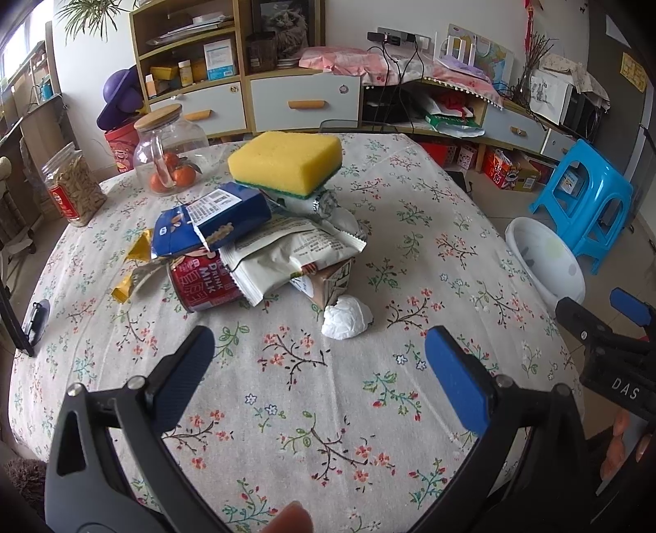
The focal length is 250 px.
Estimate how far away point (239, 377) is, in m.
0.178
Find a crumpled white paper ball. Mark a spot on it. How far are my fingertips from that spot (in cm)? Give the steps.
Where the fingertips would meet: at (318, 324), depth ~ 13.1 cm
Crumpled white paper ball: at (345, 318), depth ~ 19.4 cm
Ahead = object depth - fingertip depth = 19.4 - 13.1 = 6.3 cm
Right of the fingertips ~ 2.1 cm
Down from the fingertips ~ 1.2 cm
Distance = sqrt(ahead**2 + right**2 + down**2) = sqrt(6.3**2 + 2.1**2 + 1.2**2) = 6.7 cm
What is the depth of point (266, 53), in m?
0.658
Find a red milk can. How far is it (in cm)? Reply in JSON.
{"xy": [201, 282], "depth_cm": 18.9}
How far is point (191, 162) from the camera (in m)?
0.337
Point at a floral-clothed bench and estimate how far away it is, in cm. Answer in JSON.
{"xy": [328, 410], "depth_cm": 16.2}
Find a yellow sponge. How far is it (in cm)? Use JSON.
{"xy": [287, 163], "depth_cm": 17.2}
